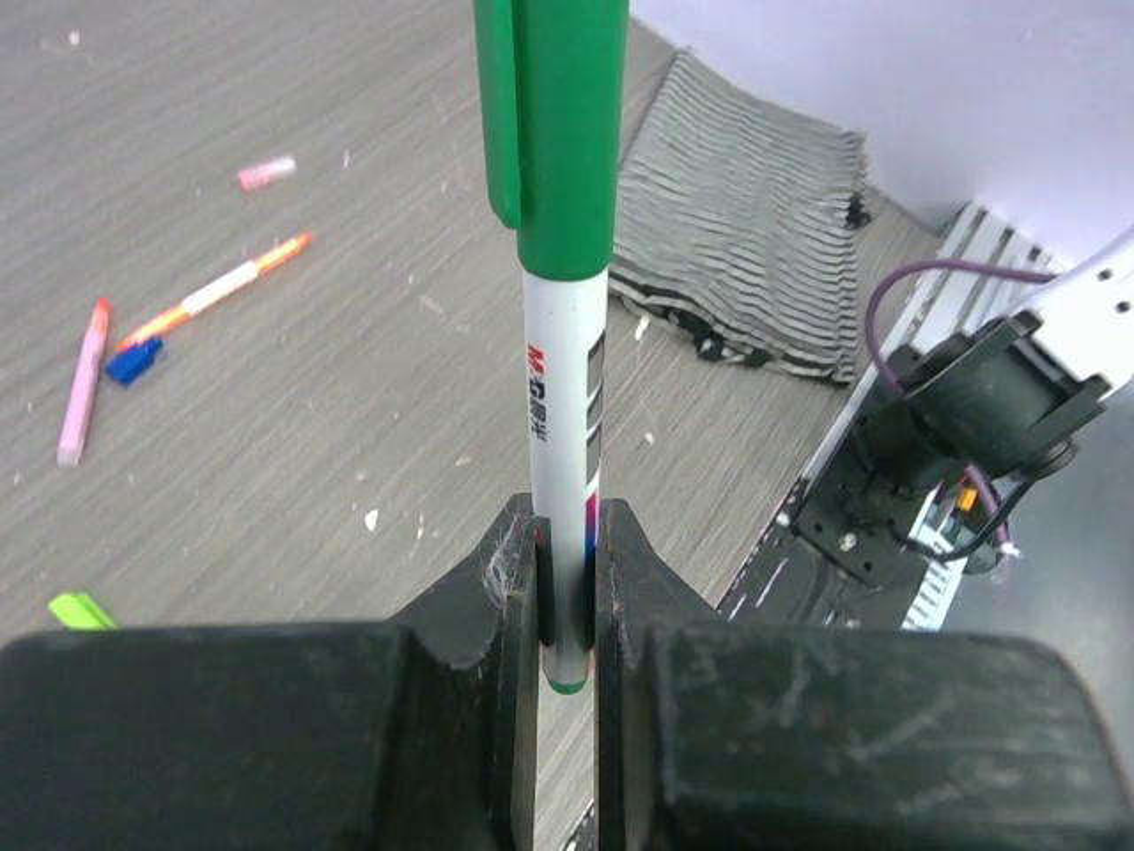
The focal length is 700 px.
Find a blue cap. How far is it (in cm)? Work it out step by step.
Location: (128, 364)
Endpoints: (113, 378), (158, 339)
Size in pixels = √((158 - 113)² + (378 - 339)²) = 60 px
True size ≈ 3.3 cm
Distance from the camera = focal length × true size / size in pixels = 700 × 3.3 / 60 = 38.5 cm
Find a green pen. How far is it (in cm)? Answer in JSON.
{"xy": [550, 54], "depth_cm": 6.1}
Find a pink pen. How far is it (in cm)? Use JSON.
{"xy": [73, 438], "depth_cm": 37.0}
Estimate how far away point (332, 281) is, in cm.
45.7
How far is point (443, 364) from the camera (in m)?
0.451
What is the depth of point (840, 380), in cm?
51.2
